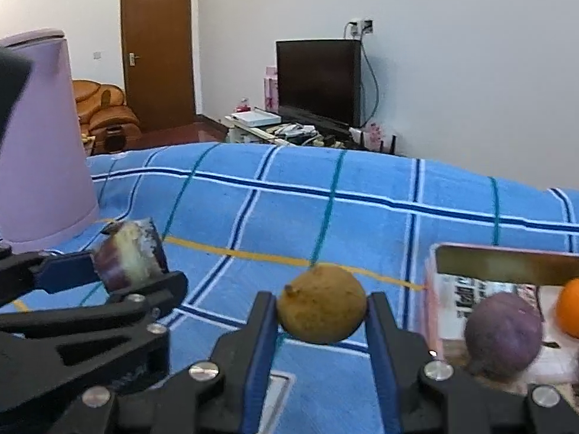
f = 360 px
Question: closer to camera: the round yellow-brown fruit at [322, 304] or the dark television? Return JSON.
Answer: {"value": "round yellow-brown fruit"}

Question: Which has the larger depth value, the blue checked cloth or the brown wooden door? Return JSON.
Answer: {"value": "brown wooden door"}

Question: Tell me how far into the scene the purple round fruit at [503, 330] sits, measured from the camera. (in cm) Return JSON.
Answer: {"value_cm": 17.1}

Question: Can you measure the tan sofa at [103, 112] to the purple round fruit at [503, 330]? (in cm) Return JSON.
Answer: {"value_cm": 378.9}

